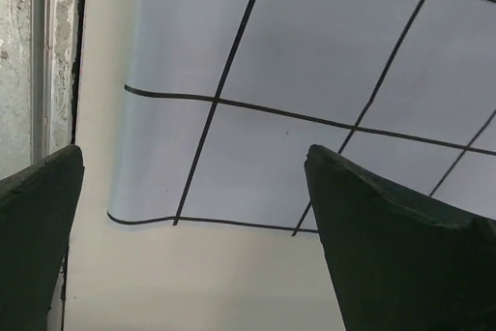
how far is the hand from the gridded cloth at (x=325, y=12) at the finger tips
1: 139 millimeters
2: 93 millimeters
2
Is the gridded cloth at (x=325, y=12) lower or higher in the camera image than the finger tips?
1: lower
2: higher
2
